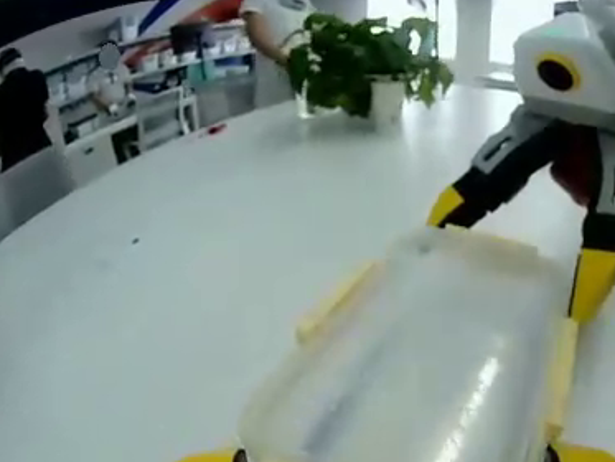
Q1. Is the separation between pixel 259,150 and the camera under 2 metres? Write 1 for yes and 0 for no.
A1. 1

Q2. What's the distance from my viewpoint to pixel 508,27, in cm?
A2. The depth is 406.8 centimetres.

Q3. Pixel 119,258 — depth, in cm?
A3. Around 40.9 centimetres.

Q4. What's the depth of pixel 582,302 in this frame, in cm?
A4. Roughly 12.8 centimetres from the viewpoint.

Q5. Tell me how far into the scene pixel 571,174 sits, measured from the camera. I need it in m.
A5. Depth: 0.190 metres.

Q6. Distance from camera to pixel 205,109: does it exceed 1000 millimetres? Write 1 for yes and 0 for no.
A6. 1

